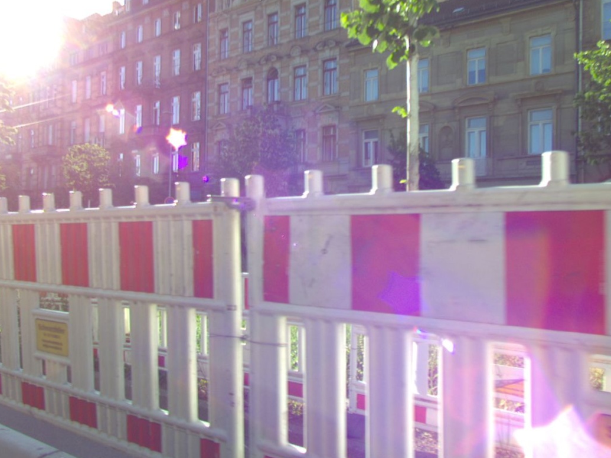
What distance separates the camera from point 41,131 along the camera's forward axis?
55251 millimetres

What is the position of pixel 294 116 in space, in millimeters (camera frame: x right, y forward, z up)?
(-691, 36374, 6779)

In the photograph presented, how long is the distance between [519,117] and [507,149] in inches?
61.4

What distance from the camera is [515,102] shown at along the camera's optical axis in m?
28.6

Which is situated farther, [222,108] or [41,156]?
[41,156]

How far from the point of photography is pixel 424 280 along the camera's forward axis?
573 inches

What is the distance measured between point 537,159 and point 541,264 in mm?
6352

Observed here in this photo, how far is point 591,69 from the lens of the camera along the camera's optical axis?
41.0 feet

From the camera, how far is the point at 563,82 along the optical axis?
27362 millimetres

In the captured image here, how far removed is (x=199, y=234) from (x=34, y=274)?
119 feet

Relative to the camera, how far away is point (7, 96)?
11.7 meters

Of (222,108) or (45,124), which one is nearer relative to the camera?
(222,108)

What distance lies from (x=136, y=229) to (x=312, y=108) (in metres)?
19.1

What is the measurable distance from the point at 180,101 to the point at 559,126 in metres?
26.6

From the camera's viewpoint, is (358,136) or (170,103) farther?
(170,103)

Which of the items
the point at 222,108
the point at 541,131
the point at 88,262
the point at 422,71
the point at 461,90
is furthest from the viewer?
the point at 222,108

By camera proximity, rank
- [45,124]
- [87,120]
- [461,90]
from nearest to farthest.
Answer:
[461,90] → [87,120] → [45,124]

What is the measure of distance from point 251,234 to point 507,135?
1690 cm

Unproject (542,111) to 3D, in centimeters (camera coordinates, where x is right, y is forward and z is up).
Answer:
(1097, 2825, 536)

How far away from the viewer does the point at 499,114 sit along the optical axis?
95.3 feet

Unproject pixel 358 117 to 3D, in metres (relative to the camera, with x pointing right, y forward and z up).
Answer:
(3.00, 33.78, 6.17)

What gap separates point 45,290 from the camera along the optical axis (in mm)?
6235

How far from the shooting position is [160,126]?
44.6 meters
